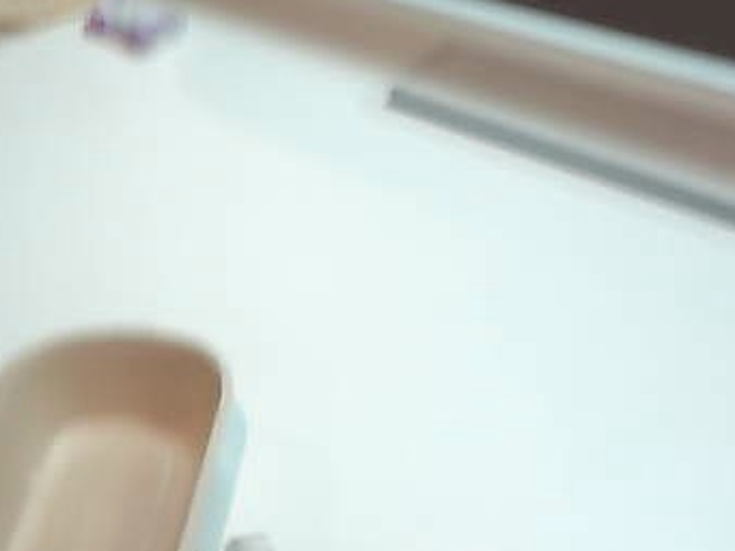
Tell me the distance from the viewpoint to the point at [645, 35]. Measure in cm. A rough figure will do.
Approximately 68 centimeters.
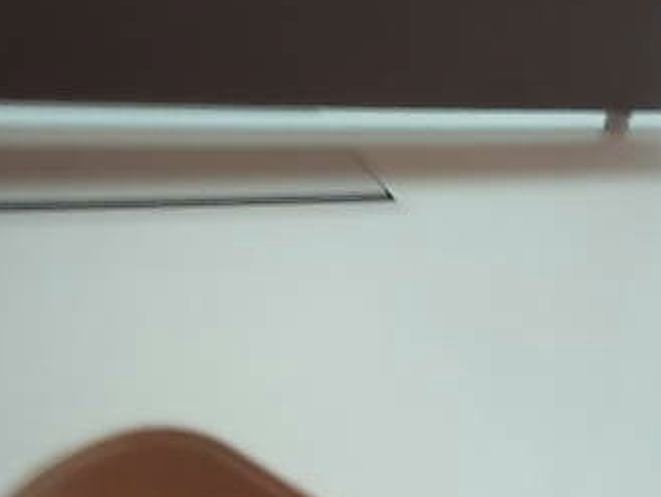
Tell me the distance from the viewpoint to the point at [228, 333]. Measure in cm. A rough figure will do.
Approximately 51 centimeters.
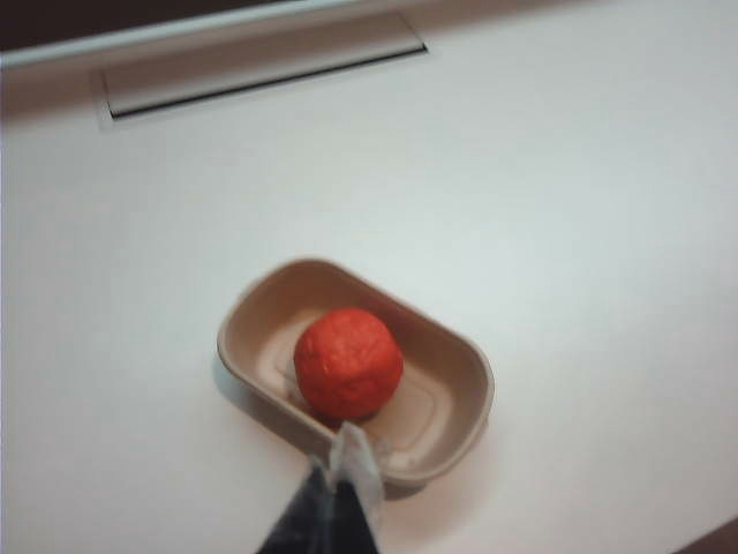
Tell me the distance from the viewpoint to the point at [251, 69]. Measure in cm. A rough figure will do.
Approximately 61 centimeters.
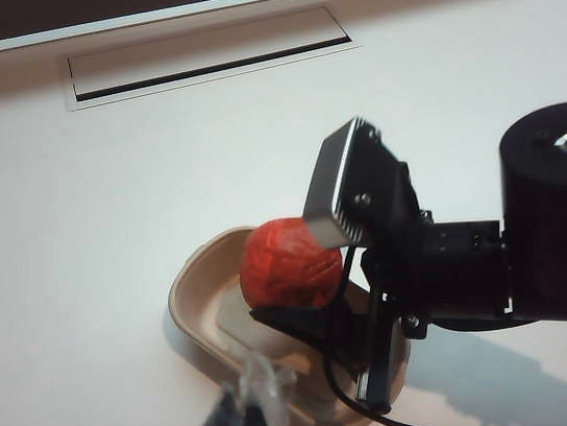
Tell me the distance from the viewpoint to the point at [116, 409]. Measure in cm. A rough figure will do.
Approximately 37 centimeters.
